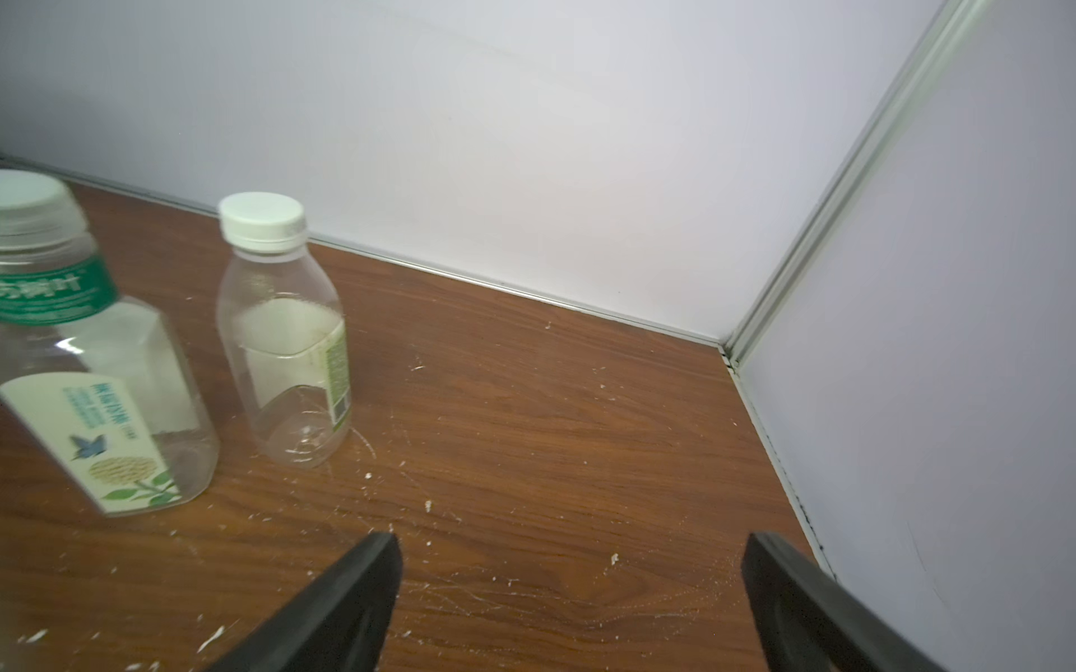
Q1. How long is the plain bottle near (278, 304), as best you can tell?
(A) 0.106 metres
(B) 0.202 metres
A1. B

